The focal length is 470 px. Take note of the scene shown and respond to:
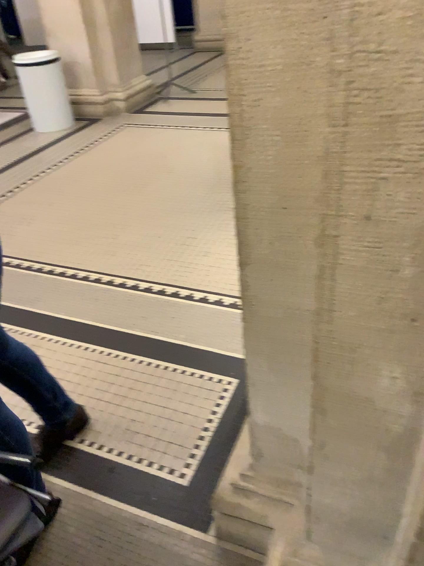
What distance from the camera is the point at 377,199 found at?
0.56m

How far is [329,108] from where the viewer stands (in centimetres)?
54

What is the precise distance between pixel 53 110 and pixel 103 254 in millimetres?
2797

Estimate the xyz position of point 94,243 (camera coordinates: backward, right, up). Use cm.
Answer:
(-291, -73, 24)

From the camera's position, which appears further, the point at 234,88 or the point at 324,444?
the point at 324,444

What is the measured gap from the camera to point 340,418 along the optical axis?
797 mm

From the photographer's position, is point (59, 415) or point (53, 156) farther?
point (53, 156)

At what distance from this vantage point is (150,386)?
187cm

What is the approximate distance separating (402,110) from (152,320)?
6.01ft

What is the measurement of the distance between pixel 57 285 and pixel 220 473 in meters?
1.50

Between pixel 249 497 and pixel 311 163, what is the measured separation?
90 cm

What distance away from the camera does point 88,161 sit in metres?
4.16

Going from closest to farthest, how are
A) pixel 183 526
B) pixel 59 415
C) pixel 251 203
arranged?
pixel 251 203, pixel 183 526, pixel 59 415

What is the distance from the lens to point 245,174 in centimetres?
77

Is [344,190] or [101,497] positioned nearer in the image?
[344,190]

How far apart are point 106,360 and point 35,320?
0.51m

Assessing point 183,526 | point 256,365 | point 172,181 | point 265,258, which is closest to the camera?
point 265,258

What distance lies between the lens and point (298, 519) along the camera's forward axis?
44.8 inches

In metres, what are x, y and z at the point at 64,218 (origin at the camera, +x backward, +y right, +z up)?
(-3.23, -1.02, 0.43)

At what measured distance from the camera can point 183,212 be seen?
10.3 feet

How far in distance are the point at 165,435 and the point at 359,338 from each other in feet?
3.80

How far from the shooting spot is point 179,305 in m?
2.31

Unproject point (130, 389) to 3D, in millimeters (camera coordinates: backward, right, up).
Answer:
(-1872, -328, -428)
